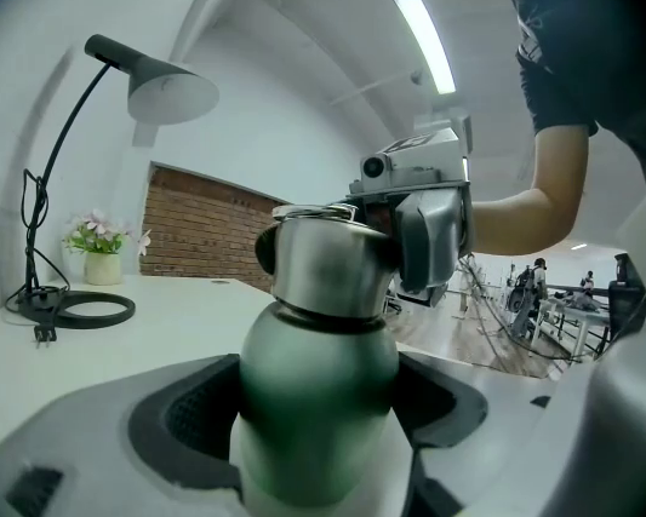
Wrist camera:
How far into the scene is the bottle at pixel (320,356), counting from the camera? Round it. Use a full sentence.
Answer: The camera depth at the bottle at pixel (320,356) is 7 centimetres.
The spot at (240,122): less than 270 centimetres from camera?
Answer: yes
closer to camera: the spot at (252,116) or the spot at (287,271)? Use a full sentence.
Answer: Comparing the spot at (252,116) and the spot at (287,271), the smaller distance from the camera belongs to the spot at (287,271).
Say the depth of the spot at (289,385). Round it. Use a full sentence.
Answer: The estimated depth of the spot at (289,385) from the camera is 6 centimetres.
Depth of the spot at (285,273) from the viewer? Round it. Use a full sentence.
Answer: Along the camera's viewing axis, the spot at (285,273) is 8 centimetres out.
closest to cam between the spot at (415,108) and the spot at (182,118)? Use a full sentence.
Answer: Between the spot at (415,108) and the spot at (182,118), the lens is nearest to the spot at (182,118).
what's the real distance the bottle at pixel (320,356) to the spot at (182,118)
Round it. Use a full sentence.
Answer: As the crow flies, the bottle at pixel (320,356) to the spot at (182,118) is 45 centimetres.
